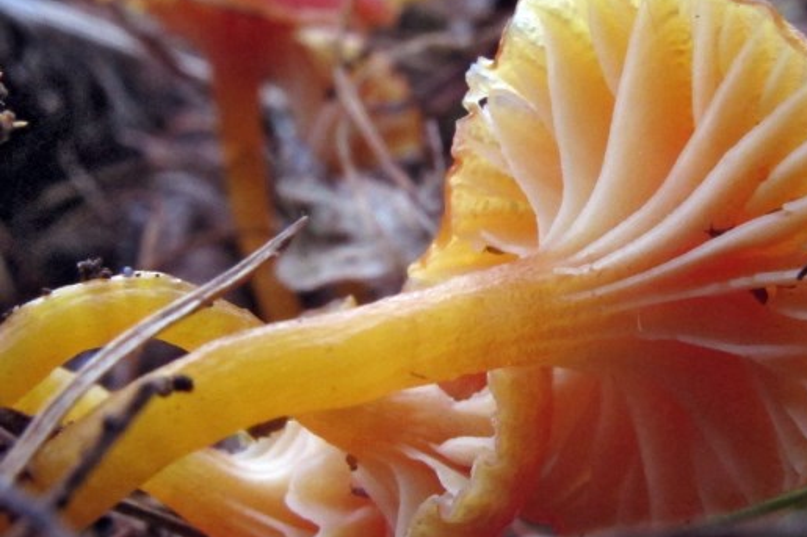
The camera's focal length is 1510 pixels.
Next, the distance between the mushroom located at column 600, row 266 and the dry stick located at column 376, row 143. [mm] Leave out the unit.
49
I'd like the distance from the camera to the mushroom located at column 600, row 266. [mm] Leave out the unit.
60
Give the depth of the dry stick located at column 376, row 143 relative to the camera. [mm] Leave out the unit.
107
Can you estimate how wide the yellow stem located at column 312, row 374 actually is? [mm] Leave out the unit.
3
Can I get the width of the dry stick located at column 376, row 143? [mm] Leave out the unit.
1
